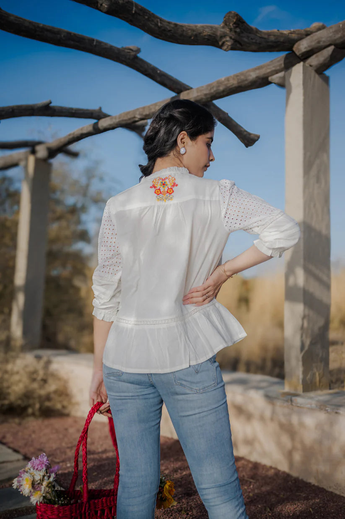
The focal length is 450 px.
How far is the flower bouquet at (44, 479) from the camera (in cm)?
163.4
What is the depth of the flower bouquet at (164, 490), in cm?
171.5
